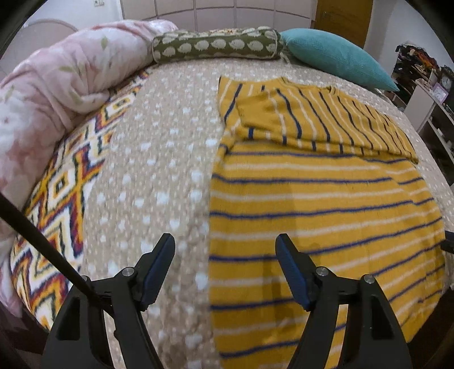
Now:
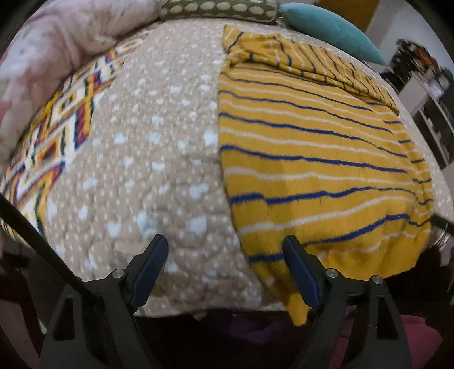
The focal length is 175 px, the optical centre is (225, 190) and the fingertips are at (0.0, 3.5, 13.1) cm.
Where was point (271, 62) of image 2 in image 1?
[276, 138]
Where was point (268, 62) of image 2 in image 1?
[273, 139]
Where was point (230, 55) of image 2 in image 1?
[225, 135]
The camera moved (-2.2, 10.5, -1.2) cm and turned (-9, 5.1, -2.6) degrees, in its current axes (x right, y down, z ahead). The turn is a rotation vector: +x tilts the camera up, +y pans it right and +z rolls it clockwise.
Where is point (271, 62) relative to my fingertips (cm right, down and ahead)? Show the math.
In image 1: (276, 138)
Lens distortion: too large to triangulate
Depth ≈ 21.3 cm
Right of the camera ≈ 7.2 cm
Down from the camera ≈ -20.1 cm
Offset = (right, down, depth) - fingertips = (7.2, -20.1, 21.3) - (0.0, 3.5, 13.1) = (7.2, -23.6, 8.2) cm
Is that point where the fingertips would close? no
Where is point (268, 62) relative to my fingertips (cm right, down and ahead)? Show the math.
In image 1: (273, 139)
Lens distortion: too large to triangulate
Depth ≈ 21.4 cm
Right of the camera ≈ 6.8 cm
Down from the camera ≈ -20.0 cm
Offset = (right, down, depth) - fingertips = (6.8, -20.0, 21.4) - (0.0, 3.5, 13.1) = (6.8, -23.5, 8.3) cm
Is that point where the fingertips would close? no
